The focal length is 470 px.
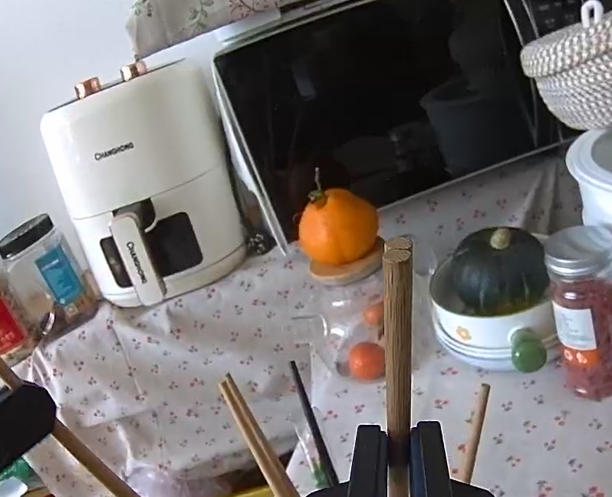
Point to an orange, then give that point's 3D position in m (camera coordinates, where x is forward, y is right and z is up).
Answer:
(337,229), at (0.550, 0.030, 0.018)

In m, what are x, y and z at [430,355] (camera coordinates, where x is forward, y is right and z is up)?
(0.595, 0.133, -0.115)

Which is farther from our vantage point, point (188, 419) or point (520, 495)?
point (188, 419)

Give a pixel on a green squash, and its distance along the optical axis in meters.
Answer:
(494, 275), 0.519 meters

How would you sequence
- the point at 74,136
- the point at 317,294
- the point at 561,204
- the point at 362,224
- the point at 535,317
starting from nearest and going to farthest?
the point at 535,317, the point at 362,224, the point at 317,294, the point at 74,136, the point at 561,204

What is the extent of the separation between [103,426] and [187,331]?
202 mm

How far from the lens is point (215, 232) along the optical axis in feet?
2.46

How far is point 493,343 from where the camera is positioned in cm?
50.1

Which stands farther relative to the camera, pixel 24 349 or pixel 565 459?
pixel 24 349

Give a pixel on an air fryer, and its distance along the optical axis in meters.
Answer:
(141, 184), 0.696 meters

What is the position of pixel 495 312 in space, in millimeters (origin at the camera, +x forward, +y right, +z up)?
(521, 180, -61)

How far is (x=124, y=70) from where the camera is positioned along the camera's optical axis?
2.339 ft

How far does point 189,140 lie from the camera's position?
0.72m

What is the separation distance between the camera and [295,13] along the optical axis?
0.59 metres

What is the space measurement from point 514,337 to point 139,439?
554mm

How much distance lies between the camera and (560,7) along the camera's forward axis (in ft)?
1.97

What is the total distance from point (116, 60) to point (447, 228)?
609 mm

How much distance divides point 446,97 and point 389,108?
7.3 cm

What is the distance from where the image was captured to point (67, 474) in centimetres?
80.1

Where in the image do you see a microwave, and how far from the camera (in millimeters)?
(395, 99), 643 millimeters

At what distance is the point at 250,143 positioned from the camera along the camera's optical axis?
639 mm
